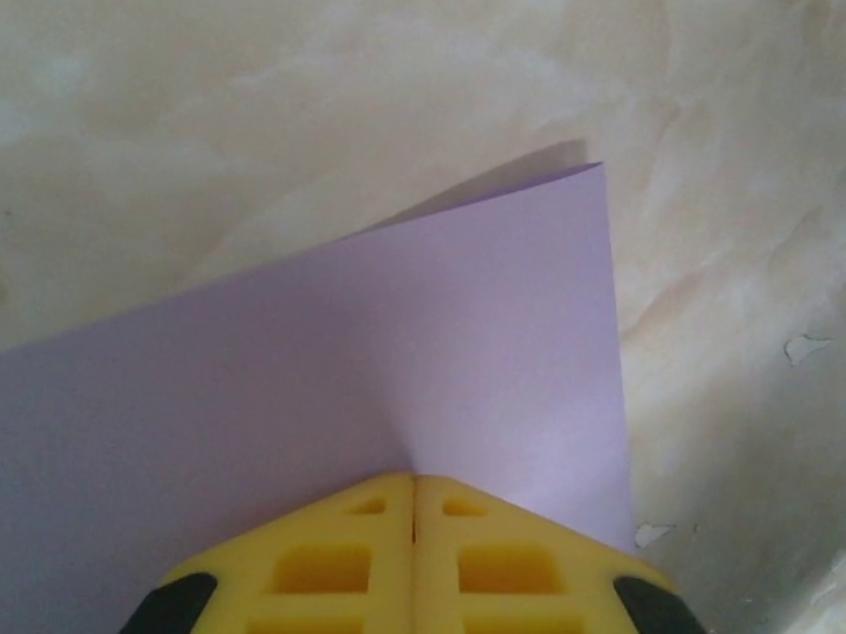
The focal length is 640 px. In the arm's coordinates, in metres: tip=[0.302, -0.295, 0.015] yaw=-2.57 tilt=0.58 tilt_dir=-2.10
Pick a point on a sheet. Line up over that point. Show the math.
Sheet: pixel (387, 367)
Where the gripper would land: (409, 504)
Gap right in the image ~ -0.003 m
Gap up in the image ~ 0.022 m
Image right, in the arm's axes = (cos(yaw), sin(yaw)) = (cos(-2.57), sin(-2.57)) = (-0.841, -0.541)
Image up, in the arm's axes = (-sin(yaw), cos(yaw)) = (0.541, -0.841)
Move = gap right * image right + gap up * image up = -0.003 * (-0.841, -0.541) + 0.022 * (0.541, -0.841) = (0.014, -0.017) m
Target = tip + move = (0.302, -0.295) + (0.014, -0.017) = (0.316, -0.312) m
Length of the move = sqrt(0.014**2 + (-0.017)**2) = 0.022 m
Lined up already (within 0.02 m)? 0.022 >= 0.02, so no
